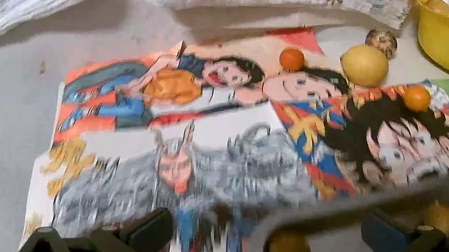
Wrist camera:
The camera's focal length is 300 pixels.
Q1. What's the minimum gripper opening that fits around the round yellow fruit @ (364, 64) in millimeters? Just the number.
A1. 59

